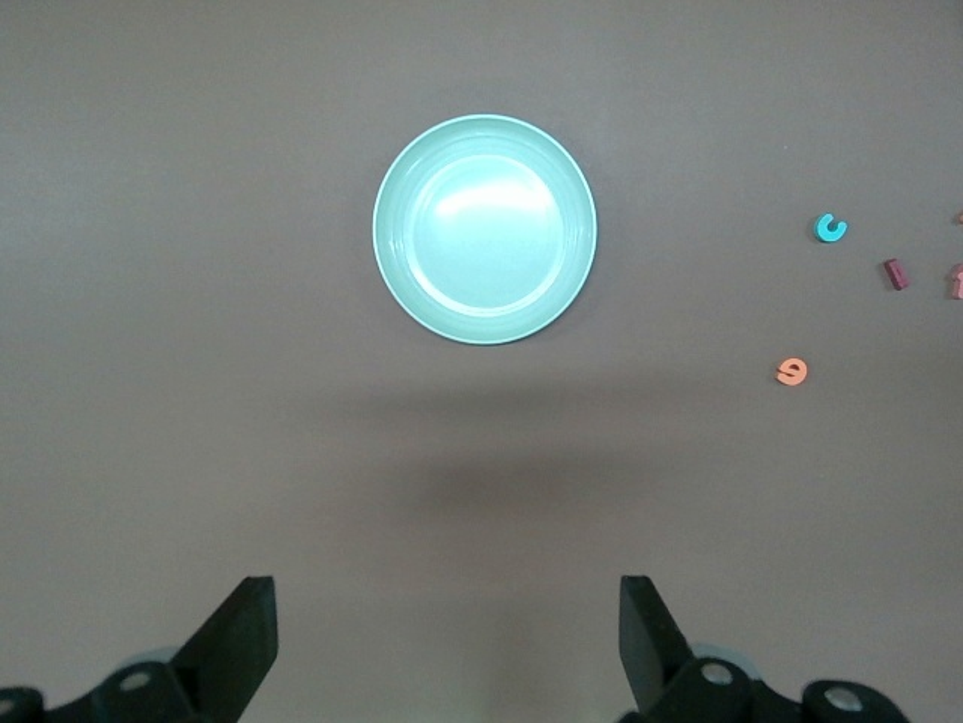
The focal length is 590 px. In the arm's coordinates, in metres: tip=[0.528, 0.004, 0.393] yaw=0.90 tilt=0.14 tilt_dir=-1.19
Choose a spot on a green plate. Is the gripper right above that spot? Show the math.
Green plate: pixel (483, 207)
Going straight down, the gripper lands at: (505, 344)
Gap right in the image: about -0.018 m
Gap up in the image: about 0.126 m
Image right, in the arm's axes = (cos(yaw), sin(yaw)) = (cos(0.90), sin(0.90)) = (0.622, 0.783)
Image up, in the arm's axes = (-sin(yaw), cos(yaw)) = (-0.783, 0.622)
Move = gap right * image right + gap up * image up = -0.018 * (0.622, 0.783) + 0.126 * (-0.783, 0.622) = (-0.110, 0.064) m
Goal = tip + move = (0.528, 0.004) + (-0.110, 0.064) = (0.418, 0.068) m
Length of the move = sqrt((-0.110)^2 + 0.064^2) = 0.127 m
Lined up (within 0.02 m)? 0.127 >= 0.02, so no
